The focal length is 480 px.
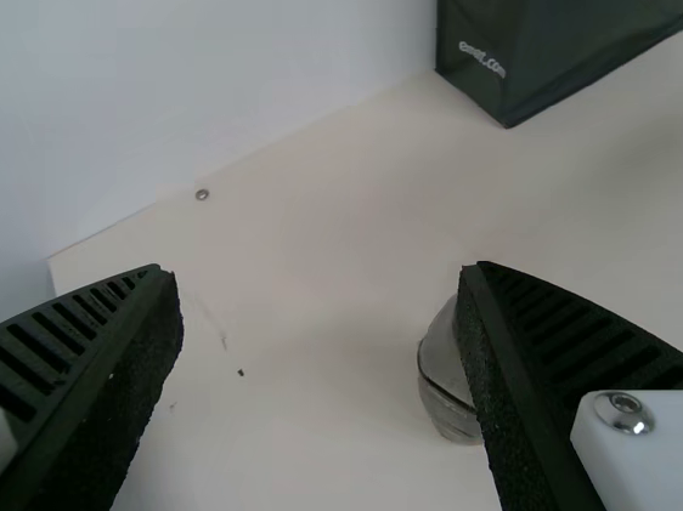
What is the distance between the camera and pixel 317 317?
0.42 m

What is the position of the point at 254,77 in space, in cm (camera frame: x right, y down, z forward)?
(-8.6, -17.7, 46.3)

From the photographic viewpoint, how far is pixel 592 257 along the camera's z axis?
1.363ft

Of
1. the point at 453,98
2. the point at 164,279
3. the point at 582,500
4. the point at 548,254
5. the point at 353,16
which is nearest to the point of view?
the point at 582,500

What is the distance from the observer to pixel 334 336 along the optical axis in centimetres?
41.1

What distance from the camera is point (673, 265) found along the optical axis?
40.1cm

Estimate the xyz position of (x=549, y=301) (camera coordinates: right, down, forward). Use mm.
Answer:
(44, 10, 99)

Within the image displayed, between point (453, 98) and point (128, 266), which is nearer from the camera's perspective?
point (128, 266)

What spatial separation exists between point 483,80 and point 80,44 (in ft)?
1.26

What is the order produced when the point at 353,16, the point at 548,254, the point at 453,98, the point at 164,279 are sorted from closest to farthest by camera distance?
the point at 164,279 → the point at 548,254 → the point at 353,16 → the point at 453,98

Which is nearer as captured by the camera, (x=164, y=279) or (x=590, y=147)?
(x=164, y=279)

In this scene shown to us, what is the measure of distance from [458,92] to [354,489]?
42.9 cm

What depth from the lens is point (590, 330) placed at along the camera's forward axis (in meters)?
0.09

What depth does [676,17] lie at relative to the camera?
534 mm

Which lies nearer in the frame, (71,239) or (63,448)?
(63,448)

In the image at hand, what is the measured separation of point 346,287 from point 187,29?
0.865 feet

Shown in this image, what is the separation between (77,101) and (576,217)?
1.499ft

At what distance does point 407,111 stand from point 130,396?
501mm

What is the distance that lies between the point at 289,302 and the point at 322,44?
0.860 ft

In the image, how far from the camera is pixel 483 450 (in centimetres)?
35.0

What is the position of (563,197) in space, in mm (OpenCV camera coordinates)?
(215, -57, 451)

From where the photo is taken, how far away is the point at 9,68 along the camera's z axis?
35.6cm

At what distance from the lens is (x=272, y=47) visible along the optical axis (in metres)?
0.45
